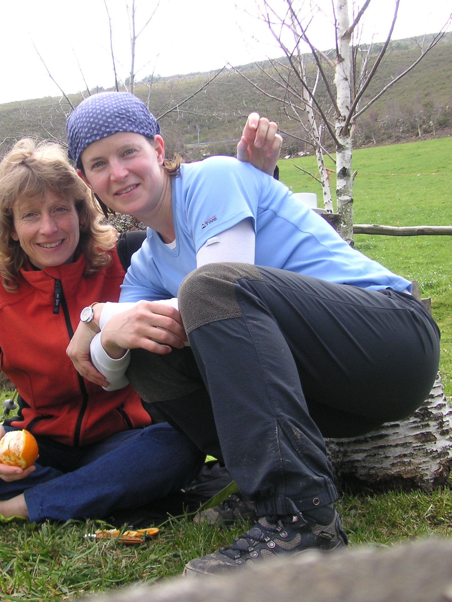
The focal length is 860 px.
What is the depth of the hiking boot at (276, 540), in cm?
144.0
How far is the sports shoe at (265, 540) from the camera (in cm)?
144.0
